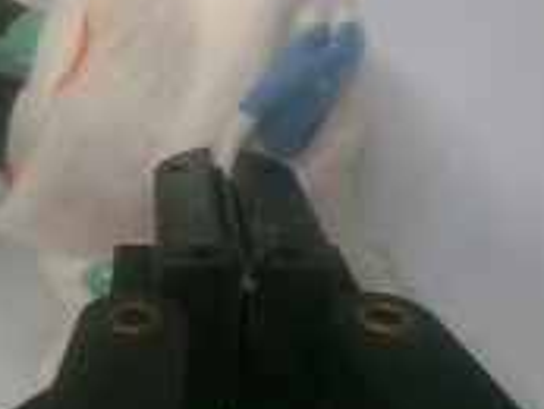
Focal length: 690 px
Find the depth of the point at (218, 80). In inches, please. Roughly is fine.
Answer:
The camera is 3 inches from the point at (218, 80).
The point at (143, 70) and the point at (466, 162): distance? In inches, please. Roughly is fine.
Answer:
4 inches or so.
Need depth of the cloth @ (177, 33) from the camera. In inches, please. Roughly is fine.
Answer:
The camera is 4 inches from the cloth @ (177, 33).
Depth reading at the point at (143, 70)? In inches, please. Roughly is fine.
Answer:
Maybe 4 inches.
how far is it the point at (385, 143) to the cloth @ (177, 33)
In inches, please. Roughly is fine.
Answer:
About 3 inches apart.
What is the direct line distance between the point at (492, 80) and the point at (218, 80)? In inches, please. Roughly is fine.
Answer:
About 4 inches apart.
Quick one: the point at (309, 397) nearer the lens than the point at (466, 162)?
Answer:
Yes.
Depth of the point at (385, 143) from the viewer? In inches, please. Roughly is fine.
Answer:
Maybe 6 inches.
